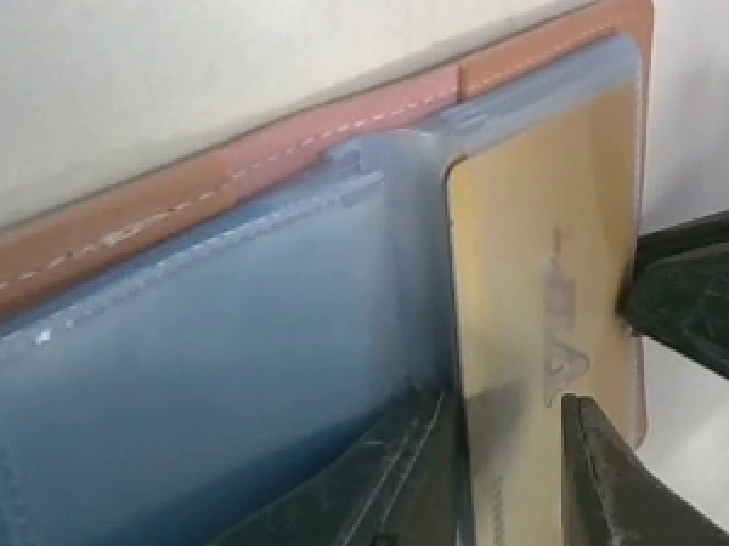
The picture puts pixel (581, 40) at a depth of 6 inches.
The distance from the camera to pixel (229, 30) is 4 inches.
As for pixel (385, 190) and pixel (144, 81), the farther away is pixel (385, 190).
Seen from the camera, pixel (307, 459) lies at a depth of 5 inches.
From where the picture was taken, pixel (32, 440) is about 4 inches away.
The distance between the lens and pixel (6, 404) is 4 inches.
